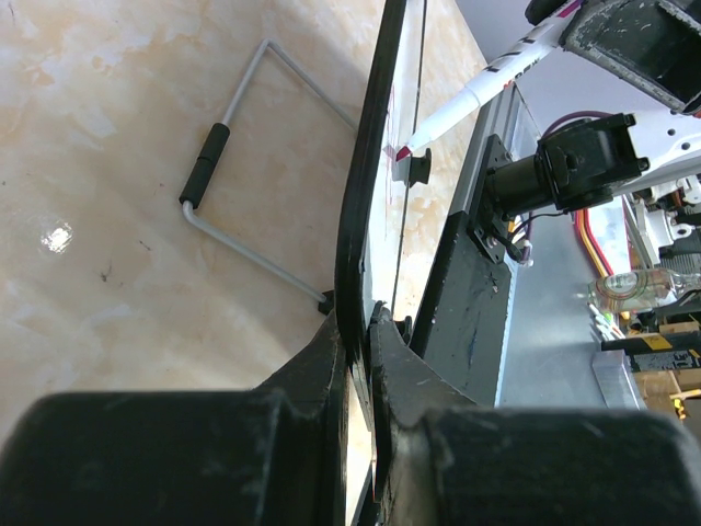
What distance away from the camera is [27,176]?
0.170m

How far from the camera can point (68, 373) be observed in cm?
16.5

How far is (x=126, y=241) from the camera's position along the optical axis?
0.635ft

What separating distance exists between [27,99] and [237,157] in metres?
0.101

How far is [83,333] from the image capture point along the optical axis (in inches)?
6.78

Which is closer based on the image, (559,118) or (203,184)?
(203,184)

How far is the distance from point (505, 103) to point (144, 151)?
1.928 ft

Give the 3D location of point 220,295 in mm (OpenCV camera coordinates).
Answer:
(-71, 17, 223)

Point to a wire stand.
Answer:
(205, 164)

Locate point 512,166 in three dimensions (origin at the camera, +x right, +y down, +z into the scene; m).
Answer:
(0.181, -0.113, 0.494)

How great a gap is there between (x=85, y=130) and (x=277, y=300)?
126mm

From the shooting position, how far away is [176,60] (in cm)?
23.5

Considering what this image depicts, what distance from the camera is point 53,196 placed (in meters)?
0.175

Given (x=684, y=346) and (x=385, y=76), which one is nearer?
(x=385, y=76)

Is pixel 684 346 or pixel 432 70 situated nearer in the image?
pixel 432 70

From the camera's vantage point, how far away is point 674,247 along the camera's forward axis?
135.8 centimetres

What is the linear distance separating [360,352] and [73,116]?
0.572ft

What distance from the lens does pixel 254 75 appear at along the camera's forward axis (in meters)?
0.277
